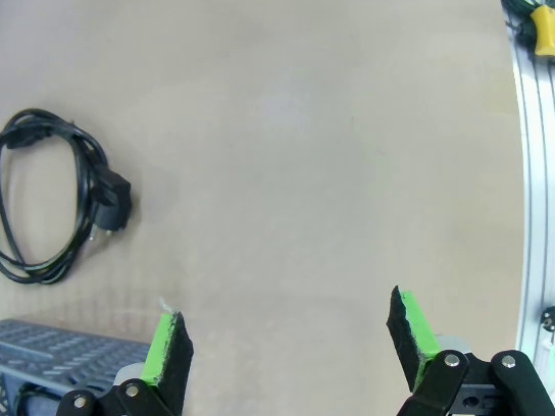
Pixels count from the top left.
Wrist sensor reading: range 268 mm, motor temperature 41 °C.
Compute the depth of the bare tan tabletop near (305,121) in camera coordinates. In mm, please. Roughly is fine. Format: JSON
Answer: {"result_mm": 289}
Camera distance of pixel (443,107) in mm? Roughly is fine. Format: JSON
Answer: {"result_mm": 283}
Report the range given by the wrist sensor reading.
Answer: The range reading is 268 mm.
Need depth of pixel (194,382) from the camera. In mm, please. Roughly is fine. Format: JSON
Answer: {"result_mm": 282}
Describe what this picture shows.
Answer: A gripper with black and green fingers is over a mostly bare beige surface, with a coiled black power cord on the left, a blue-grey plastic object at the lower left and a metal rail along the right.
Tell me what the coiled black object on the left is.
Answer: It is a power cord with a plug.
